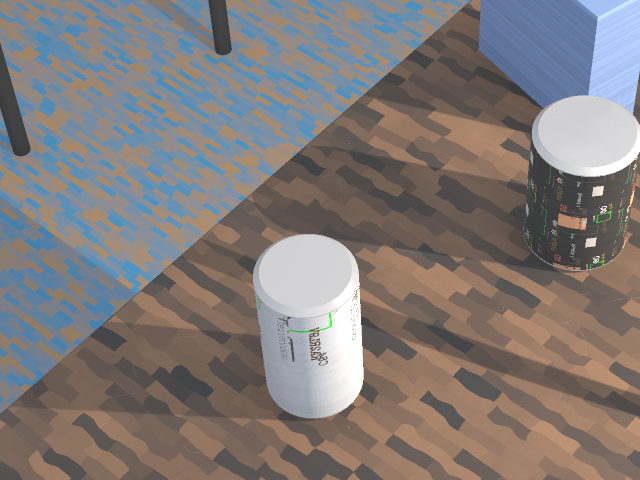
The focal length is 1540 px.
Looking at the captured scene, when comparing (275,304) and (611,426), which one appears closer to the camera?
(275,304)

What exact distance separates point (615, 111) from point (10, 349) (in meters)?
1.35

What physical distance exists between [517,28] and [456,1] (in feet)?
4.84

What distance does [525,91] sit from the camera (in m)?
1.21

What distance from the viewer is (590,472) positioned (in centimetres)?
99.6

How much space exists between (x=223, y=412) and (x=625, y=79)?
0.39 meters

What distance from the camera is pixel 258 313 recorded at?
3.188ft

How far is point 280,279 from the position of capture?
953 millimetres

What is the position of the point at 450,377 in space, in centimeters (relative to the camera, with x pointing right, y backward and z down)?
(8.9, -104.7, 9.3)

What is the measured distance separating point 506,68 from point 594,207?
0.704 ft

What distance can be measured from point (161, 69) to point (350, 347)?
163.6 centimetres

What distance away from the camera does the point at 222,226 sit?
1141 millimetres

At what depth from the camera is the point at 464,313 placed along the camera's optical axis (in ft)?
3.54

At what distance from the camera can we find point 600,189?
3.367 ft

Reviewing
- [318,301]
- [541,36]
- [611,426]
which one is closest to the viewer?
[318,301]

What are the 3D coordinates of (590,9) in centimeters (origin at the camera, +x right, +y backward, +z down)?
(19.0, -108.1, -16.2)

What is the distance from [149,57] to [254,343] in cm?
156.9

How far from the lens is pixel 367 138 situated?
1190 mm

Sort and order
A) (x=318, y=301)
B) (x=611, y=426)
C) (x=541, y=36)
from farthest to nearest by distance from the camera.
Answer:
(x=541, y=36)
(x=611, y=426)
(x=318, y=301)

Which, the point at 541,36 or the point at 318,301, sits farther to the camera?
the point at 541,36

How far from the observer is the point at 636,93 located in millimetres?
1206

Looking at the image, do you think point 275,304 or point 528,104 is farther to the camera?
point 528,104

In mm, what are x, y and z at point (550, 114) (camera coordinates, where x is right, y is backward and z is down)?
(157, -1046, -85)
